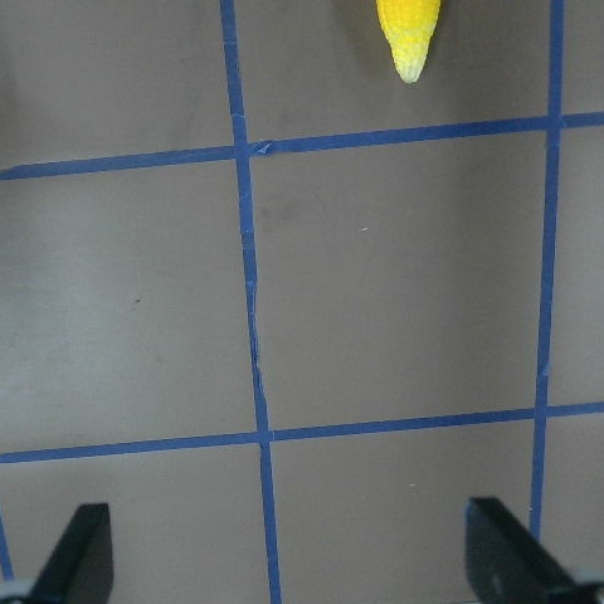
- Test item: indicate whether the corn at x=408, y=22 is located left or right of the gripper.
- right
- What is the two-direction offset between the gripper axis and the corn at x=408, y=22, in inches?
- right: 3.7 inches / up: 8.6 inches
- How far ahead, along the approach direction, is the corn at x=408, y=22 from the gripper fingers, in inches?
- 9.7 inches
